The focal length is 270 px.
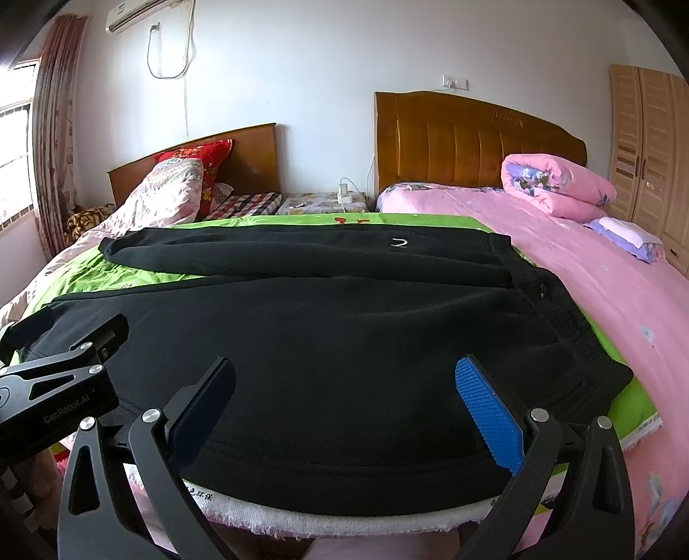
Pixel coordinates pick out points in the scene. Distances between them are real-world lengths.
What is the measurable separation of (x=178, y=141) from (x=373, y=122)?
136.7 centimetres

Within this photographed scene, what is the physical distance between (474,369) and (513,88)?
2.186 metres

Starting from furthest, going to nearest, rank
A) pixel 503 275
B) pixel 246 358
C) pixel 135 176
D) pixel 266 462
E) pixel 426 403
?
pixel 135 176 → pixel 503 275 → pixel 246 358 → pixel 426 403 → pixel 266 462

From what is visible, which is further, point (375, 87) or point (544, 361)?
point (375, 87)

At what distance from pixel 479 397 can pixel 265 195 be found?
66.48 inches

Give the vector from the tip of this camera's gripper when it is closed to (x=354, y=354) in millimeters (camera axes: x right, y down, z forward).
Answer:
(7, 21, 85)

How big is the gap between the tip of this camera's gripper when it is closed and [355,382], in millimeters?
74

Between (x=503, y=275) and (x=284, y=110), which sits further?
(x=284, y=110)

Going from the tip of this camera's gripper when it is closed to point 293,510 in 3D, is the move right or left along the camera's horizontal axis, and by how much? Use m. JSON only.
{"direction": "left", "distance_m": 0.032}

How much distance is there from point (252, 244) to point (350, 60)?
1.596 m

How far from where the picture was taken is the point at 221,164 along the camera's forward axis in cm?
149.0

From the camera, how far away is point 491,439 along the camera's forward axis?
7.2 cm

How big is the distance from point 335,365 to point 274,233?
1.045 feet

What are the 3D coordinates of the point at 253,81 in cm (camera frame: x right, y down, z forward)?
(-58.4, -130.0, 124.6)

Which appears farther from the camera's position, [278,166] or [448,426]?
[278,166]

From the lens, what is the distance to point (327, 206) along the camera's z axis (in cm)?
138.3

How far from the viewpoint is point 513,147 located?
1344mm

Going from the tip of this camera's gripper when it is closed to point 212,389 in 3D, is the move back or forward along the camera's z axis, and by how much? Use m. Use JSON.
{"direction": "back", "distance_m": 0.043}

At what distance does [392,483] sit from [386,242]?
35.1 centimetres

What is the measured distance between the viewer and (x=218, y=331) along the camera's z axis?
0.806 ft

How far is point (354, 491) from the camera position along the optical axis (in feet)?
0.408

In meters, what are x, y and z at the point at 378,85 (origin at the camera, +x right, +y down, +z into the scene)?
(0.206, -1.244, 1.302)

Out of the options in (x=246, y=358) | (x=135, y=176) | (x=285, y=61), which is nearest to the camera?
(x=246, y=358)

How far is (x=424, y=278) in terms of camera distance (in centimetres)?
30.0

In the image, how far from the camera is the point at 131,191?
1.480 meters

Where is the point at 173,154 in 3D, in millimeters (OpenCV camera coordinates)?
(-1121, -849, 1303)

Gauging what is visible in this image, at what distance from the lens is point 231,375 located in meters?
0.104
